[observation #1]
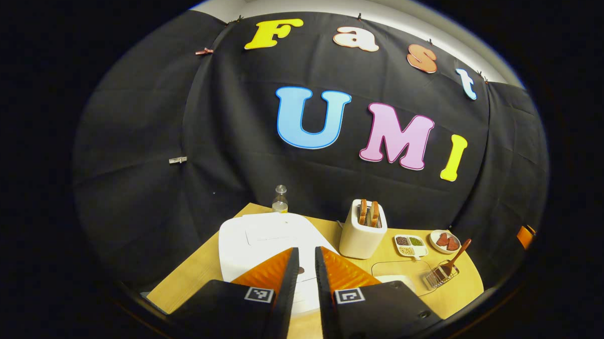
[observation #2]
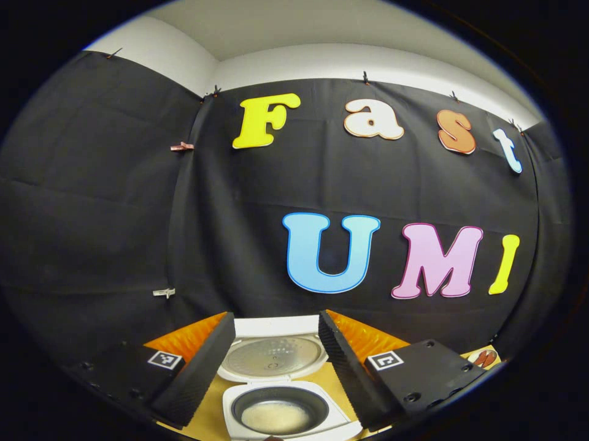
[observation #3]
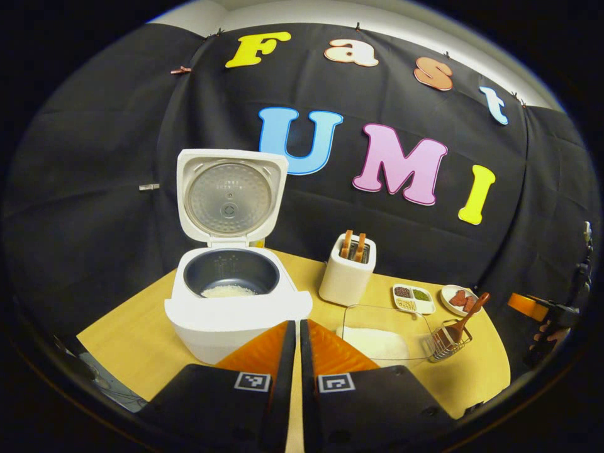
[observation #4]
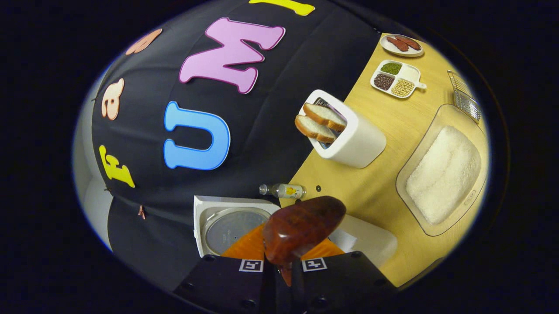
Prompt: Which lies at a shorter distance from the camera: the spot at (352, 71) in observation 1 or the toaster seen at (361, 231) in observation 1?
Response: The toaster seen at (361, 231) in observation 1 is nearer.

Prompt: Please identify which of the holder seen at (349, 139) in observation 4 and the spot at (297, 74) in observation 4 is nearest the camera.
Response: The holder seen at (349, 139) in observation 4 is closest.

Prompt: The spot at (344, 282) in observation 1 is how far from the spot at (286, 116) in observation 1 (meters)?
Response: I'd say 0.668 m.

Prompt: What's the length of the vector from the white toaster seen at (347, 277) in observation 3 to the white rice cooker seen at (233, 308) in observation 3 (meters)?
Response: Straight line: 0.330 m.

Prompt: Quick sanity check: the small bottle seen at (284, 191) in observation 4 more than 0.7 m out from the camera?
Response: No.

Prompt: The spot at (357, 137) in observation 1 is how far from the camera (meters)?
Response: About 0.626 m.

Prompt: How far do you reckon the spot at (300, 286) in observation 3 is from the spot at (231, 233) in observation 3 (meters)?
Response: About 0.281 m apart.

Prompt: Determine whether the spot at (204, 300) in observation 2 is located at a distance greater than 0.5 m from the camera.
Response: Yes.

